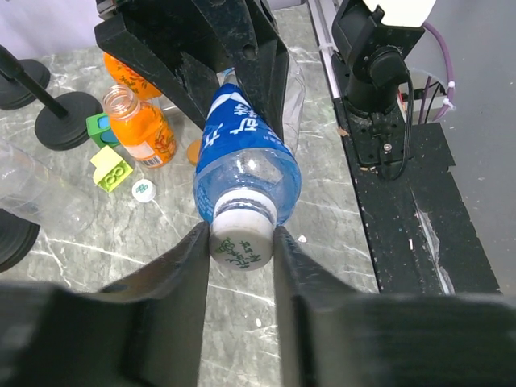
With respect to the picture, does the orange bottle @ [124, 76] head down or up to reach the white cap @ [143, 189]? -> down
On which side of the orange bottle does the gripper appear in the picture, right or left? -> right
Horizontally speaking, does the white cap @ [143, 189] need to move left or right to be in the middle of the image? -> right
